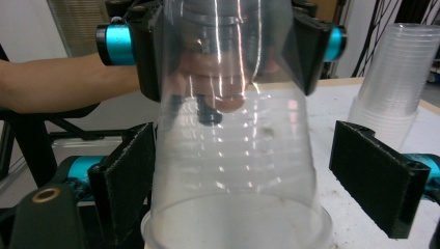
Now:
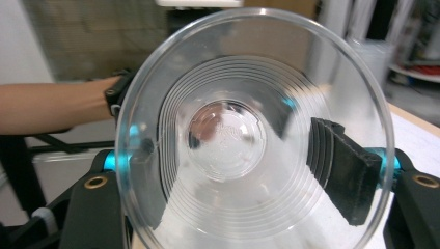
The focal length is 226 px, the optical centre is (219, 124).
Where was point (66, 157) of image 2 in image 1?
[83, 143]
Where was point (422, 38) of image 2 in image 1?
out of view
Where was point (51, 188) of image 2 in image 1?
hidden
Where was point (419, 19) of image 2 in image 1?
out of view
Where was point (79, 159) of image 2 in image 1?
[94, 146]
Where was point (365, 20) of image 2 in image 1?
[394, 11]
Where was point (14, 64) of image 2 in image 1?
[35, 52]
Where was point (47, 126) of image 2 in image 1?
[64, 110]
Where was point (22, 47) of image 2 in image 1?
[43, 35]
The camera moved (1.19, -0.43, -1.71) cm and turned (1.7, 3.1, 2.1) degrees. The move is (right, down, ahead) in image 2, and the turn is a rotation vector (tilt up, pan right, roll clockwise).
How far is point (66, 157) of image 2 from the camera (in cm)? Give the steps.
Match in image 1: (83, 143)
Lens distortion: small
With the camera's turn undone = (83, 143) rotated by (-1.7, -3.1, -2.1) degrees = (66, 156)
Disparity in y = 156 − 157 = -1 px, too small to triangulate
Depth ≈ 151.3 cm
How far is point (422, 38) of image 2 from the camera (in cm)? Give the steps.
Match in image 1: out of view, so can't triangulate
Depth ≈ 223.5 cm
